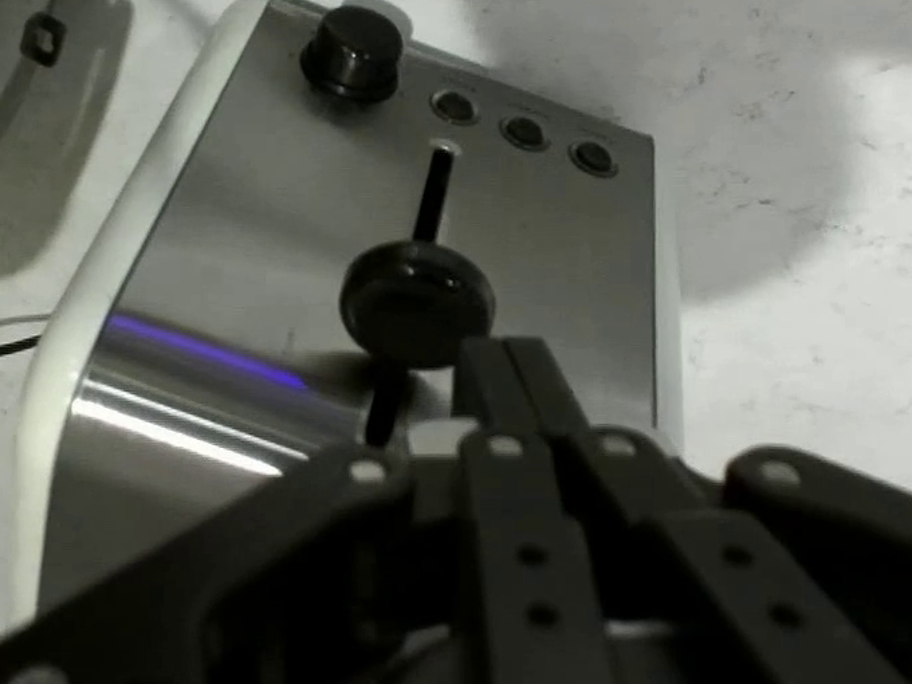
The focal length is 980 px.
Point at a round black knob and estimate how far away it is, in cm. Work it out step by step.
Pixel: (353, 55)
Endpoints: (340, 97), (369, 9)
Size in pixels = √((369 - 340)² + (97 - 9)²) = 93 px
Physical size ≈ 2.7 cm
Distance from the camera = focal length · physical size / size in pixels = 980 · 2.7 / 93 = 28.5 cm
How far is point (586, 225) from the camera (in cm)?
27.4
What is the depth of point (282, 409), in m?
0.22
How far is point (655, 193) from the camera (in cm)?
29.2
